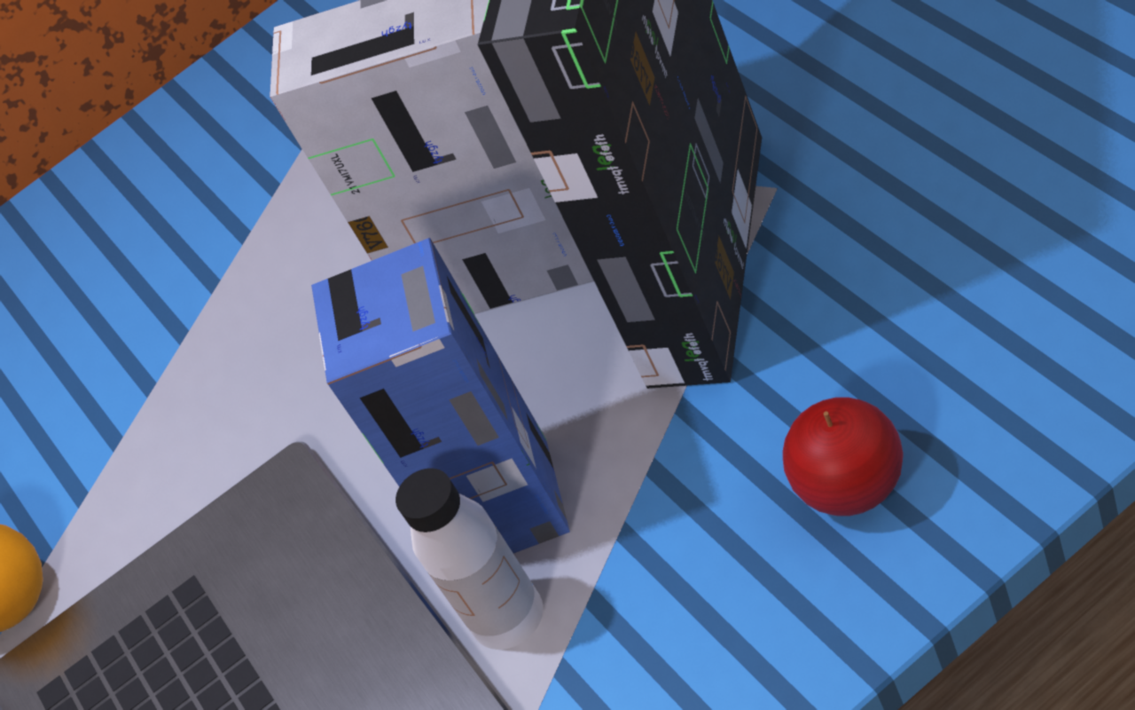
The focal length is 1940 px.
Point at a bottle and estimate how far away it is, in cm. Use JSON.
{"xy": [469, 560], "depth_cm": 98.6}
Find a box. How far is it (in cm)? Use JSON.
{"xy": [436, 390], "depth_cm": 97.5}
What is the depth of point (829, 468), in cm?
99.0
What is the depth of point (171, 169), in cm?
139.8
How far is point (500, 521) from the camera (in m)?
1.062
